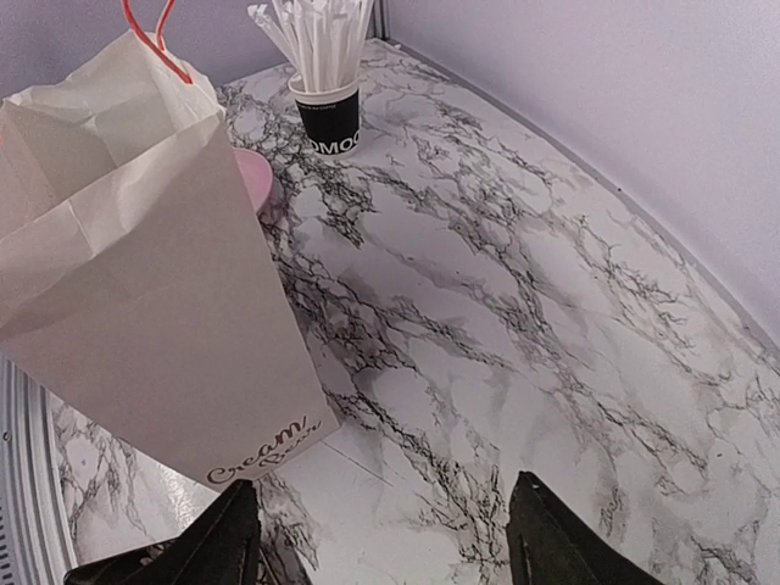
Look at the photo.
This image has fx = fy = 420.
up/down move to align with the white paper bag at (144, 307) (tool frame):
Up 2.1 centimeters.
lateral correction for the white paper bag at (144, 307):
Left.
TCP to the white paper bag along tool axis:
6.0 centimeters.
